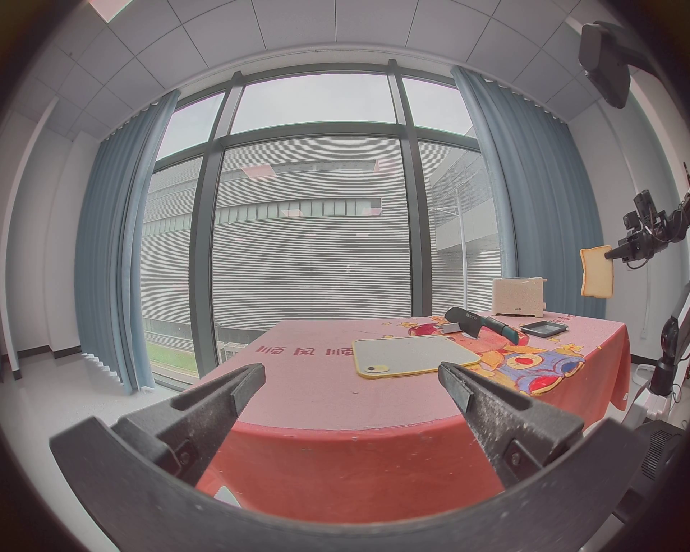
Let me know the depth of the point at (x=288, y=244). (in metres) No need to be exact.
1.22m
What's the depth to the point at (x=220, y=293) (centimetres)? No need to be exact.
121cm
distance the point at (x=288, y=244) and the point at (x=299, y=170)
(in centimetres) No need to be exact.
55cm
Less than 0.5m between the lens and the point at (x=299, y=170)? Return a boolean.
False
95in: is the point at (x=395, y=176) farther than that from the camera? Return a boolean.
False
